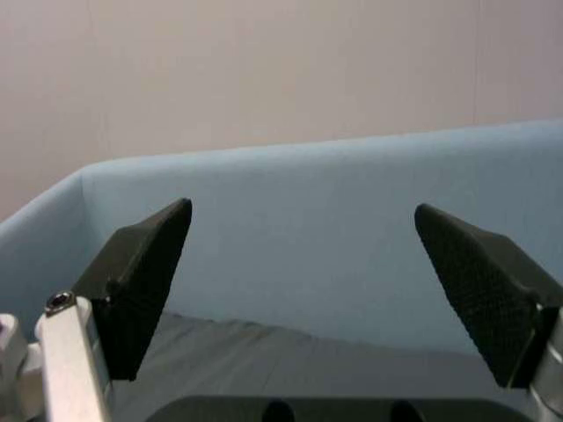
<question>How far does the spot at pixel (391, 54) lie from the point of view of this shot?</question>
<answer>The depth is 0.693 m.</answer>
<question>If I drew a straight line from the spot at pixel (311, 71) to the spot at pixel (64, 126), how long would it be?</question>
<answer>The distance is about 0.952 m.</answer>
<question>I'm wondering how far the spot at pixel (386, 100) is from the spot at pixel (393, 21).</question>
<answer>0.138 m or so.</answer>
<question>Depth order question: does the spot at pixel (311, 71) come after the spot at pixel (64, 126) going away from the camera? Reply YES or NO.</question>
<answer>NO</answer>
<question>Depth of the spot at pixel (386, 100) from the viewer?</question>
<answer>Roughly 0.715 m from the viewpoint.</answer>
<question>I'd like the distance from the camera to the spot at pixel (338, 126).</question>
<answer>Around 0.761 m.</answer>
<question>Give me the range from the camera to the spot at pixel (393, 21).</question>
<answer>It's roughly 0.681 m from the lens.</answer>
